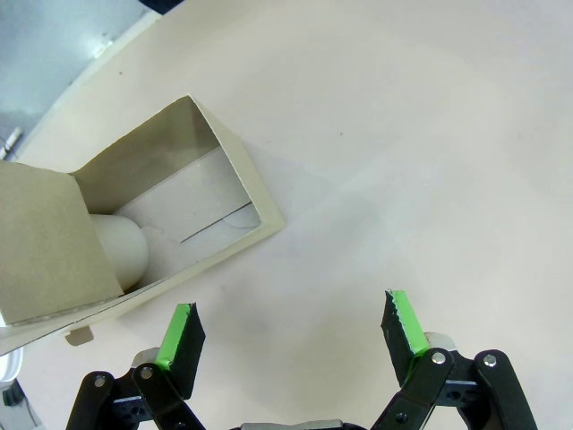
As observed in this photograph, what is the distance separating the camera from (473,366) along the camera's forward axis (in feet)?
0.274

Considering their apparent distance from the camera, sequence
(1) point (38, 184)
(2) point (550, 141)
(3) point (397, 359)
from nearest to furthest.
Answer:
(3) point (397, 359), (1) point (38, 184), (2) point (550, 141)

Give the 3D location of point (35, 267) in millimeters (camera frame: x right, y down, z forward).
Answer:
(-107, 20, 108)

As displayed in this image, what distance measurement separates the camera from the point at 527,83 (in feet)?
0.723

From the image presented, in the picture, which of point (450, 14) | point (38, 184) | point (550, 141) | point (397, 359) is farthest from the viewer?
point (450, 14)

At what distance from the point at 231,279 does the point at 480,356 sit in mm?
191

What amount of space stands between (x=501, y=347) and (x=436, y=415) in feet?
0.252

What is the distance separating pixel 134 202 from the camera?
0.855 feet

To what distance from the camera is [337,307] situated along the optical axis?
0.758 ft

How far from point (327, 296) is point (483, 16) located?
0.992 ft

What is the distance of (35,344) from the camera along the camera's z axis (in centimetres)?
27.0

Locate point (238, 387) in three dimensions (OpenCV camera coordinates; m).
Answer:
(-0.038, 0.135, 0.236)

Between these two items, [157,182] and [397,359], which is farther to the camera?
[157,182]

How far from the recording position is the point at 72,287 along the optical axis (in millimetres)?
127

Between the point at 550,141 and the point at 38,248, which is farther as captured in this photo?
the point at 550,141

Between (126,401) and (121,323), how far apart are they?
0.669ft

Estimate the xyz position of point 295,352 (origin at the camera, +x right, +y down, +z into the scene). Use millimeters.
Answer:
(7, 101, 233)

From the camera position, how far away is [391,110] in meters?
0.237

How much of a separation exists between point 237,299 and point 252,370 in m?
0.058

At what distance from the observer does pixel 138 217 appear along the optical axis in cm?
25.9

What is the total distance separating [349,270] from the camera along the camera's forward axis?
0.232 metres

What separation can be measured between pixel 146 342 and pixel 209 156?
0.552 feet

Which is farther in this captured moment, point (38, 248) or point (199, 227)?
point (199, 227)
